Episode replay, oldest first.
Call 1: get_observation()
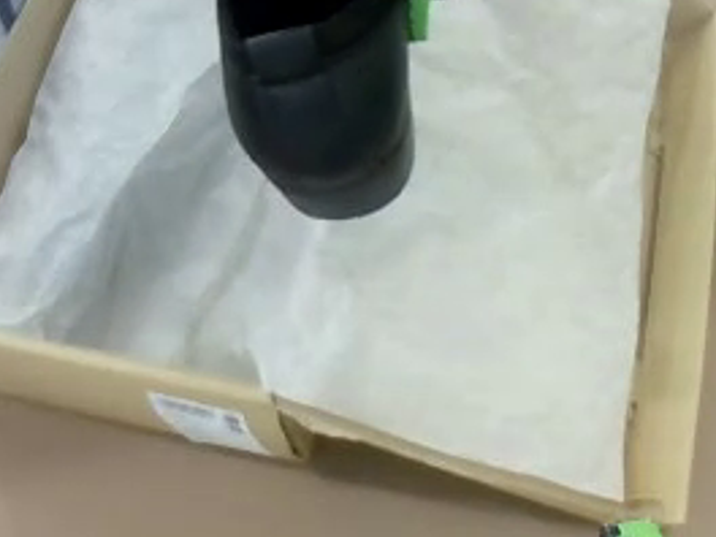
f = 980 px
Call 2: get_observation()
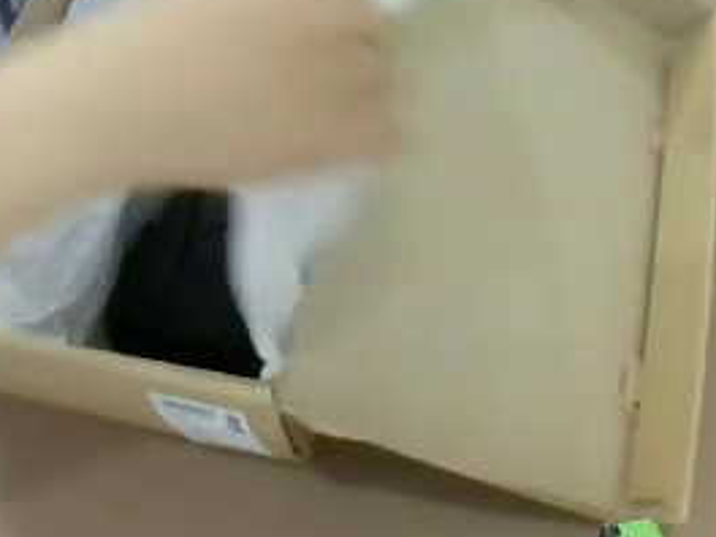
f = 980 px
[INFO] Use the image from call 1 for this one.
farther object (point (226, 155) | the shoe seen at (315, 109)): point (226, 155)
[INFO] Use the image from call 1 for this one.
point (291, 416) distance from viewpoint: 451 mm
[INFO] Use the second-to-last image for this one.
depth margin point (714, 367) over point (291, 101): 235 mm
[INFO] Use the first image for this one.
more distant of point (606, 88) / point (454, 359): point (606, 88)
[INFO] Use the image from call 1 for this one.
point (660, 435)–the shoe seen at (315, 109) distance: 298 mm
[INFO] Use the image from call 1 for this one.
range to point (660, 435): 515 mm
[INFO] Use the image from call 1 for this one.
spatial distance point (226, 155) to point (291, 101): 272 mm
